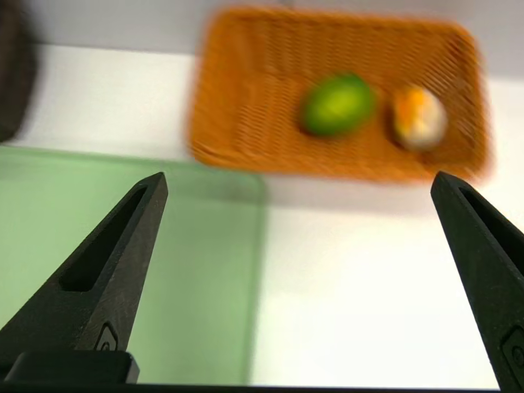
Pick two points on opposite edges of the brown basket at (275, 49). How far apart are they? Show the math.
True span ≈ 29.0 cm
Edge pixels: (197, 84), (483, 107)
Apparent span = sqrt((483 - 197)^2 + (107 - 84)^2) = 287 px
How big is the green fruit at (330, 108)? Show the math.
True span ≈ 8.0 cm
Edge pixels: (302, 121), (371, 90)
Apparent span = sqrt((371 - 302)^2 + (121 - 90)^2) = 76 px
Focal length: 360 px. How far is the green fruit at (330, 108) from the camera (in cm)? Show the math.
Distance = focal length * true span / apparent span = 360 * 8.0 / 76 = 37.9 cm
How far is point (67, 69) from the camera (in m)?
0.476
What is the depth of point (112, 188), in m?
0.417
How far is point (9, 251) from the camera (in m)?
0.391
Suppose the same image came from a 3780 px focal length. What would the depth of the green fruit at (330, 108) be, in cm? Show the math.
Distance = focal length * true span / apparent span = 3780 * 8.0 / 76 = 397.9 cm
